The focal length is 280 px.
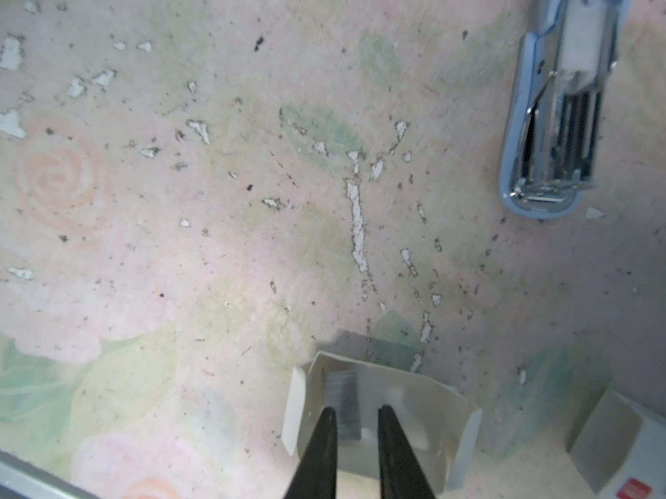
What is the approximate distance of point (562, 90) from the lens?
0.085m

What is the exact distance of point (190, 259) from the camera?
11.5 cm

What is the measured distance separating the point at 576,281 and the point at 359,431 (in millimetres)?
98

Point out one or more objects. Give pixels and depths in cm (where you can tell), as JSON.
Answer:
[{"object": "staples", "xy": [341, 400]}, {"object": "blue stapler", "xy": [554, 129], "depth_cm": 8.7}, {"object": "small white cardboard tray", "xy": [418, 406]}]

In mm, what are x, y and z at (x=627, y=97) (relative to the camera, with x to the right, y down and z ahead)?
(106, -51, 95)

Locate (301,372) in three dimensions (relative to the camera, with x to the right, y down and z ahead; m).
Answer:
(-0.011, 0.044, 0.105)

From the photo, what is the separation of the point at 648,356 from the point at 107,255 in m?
0.213

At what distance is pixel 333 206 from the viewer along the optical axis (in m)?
0.108

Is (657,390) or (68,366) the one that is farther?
(68,366)

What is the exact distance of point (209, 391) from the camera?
0.116m

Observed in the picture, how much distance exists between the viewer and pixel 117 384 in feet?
0.395

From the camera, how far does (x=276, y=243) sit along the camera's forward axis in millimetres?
111

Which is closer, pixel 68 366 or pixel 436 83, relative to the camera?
pixel 436 83

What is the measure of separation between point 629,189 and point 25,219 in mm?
231

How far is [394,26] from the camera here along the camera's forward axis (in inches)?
4.07

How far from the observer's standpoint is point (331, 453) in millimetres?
73

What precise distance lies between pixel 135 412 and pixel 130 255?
2.39 inches
